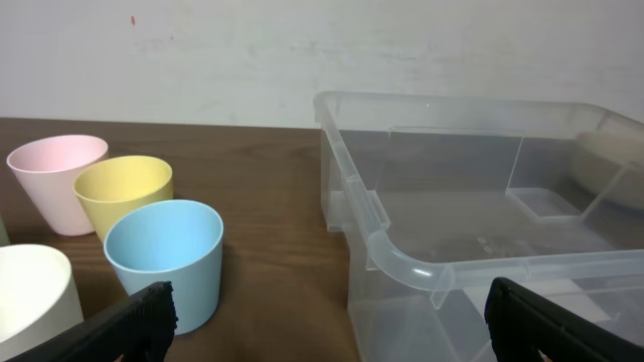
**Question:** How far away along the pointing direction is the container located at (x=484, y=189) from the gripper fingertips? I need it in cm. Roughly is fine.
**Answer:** 35

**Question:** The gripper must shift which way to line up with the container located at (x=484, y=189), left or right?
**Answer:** right

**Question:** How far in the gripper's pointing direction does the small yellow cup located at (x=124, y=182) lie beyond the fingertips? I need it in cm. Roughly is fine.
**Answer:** 21

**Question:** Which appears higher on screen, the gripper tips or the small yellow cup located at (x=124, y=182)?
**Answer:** the small yellow cup located at (x=124, y=182)

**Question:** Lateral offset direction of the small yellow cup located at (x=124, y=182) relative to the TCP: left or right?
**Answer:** left

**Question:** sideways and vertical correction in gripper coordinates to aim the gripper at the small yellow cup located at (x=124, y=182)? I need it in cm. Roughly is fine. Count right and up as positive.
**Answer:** -19, -7

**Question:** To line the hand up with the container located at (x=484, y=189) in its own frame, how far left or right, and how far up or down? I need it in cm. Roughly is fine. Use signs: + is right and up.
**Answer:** 23, -14

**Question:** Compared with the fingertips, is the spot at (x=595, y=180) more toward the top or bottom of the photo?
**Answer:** top

